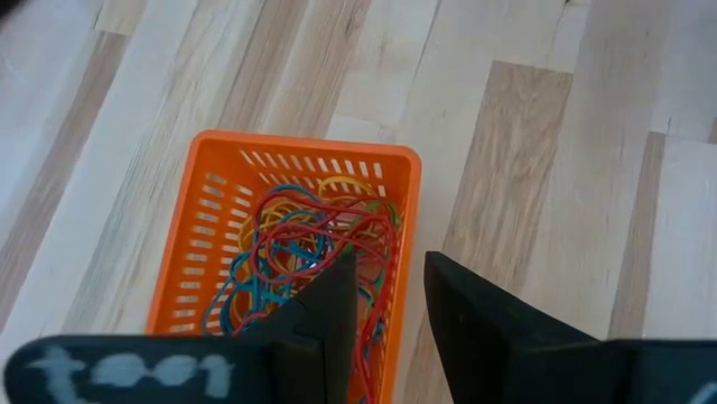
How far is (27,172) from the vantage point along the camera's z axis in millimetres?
267

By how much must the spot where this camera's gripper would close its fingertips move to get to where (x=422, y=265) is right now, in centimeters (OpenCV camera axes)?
(2.5, 1.4, 9.5)

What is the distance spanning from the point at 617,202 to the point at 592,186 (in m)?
0.015

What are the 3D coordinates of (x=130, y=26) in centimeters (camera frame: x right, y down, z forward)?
(-17.8, -13.9, 27.7)

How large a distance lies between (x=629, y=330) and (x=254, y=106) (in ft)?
0.827

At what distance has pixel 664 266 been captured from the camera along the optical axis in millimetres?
184

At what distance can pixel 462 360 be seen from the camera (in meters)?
0.078

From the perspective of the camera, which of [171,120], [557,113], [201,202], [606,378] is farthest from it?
[171,120]

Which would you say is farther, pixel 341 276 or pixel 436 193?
pixel 436 193

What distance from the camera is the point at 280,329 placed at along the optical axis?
62mm

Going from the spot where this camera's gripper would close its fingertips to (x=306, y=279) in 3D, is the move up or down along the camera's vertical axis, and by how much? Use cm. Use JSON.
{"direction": "down", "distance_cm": 2.2}

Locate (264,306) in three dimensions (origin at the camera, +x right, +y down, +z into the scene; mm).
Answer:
(-53, 56, 200)

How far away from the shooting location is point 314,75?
0.790 feet

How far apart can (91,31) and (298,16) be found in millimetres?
172

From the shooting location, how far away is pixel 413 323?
7.85 inches

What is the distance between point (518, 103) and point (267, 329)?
0.666ft

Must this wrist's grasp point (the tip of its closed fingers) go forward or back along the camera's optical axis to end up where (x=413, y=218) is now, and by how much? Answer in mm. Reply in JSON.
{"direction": "forward", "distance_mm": 47}

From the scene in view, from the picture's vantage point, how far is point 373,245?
19.6cm

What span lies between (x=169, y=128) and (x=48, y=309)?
146 mm

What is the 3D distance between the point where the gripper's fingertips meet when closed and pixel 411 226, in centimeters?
4.9

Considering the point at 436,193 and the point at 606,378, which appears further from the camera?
the point at 436,193

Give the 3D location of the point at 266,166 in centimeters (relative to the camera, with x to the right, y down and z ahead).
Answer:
(-5.1, -2.1, 19.5)

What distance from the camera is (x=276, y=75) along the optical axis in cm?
24.6

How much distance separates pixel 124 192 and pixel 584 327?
0.294m

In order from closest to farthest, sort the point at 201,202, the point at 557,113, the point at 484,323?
the point at 484,323 → the point at 201,202 → the point at 557,113

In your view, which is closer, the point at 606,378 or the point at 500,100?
the point at 606,378

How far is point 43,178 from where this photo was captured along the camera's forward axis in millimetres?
263
